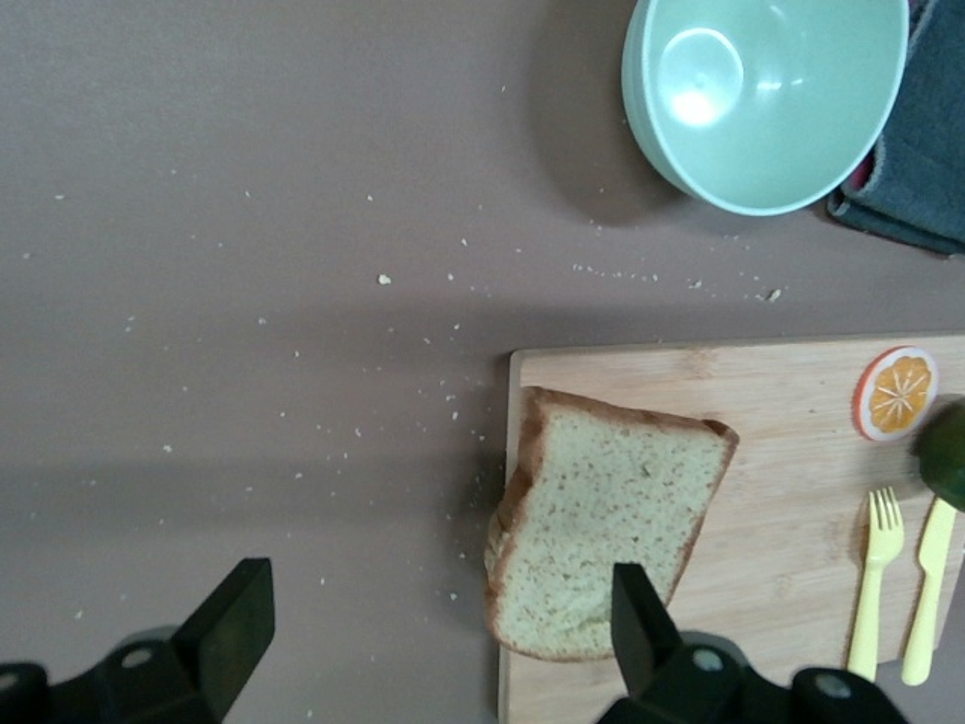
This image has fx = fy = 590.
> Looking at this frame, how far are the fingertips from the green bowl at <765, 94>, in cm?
25.2
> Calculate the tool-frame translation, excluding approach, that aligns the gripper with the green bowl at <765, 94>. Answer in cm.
14.0 to the right / 17.1 up
